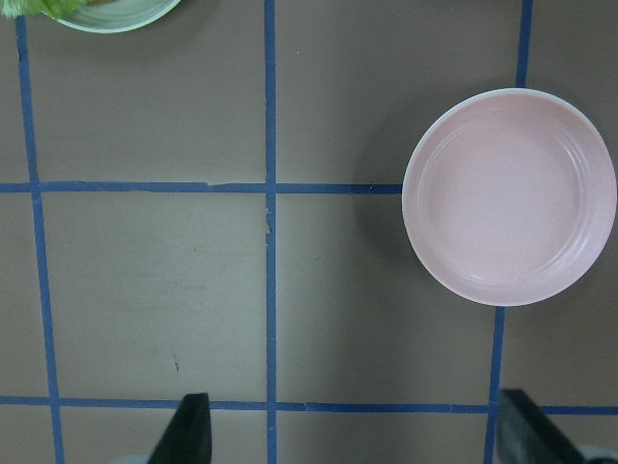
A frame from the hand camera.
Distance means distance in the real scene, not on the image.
direct distance the spot at pixel (397,112)–the spot at pixel (411,292):
186 millimetres
the spot at pixel (386,329) distance to camera:
504 millimetres
distance from camera to the spot at pixel (397,112):
463 millimetres
the spot at pixel (58,204) depth estimate:
491 millimetres
camera range to the spot at pixel (431,318):
500 millimetres
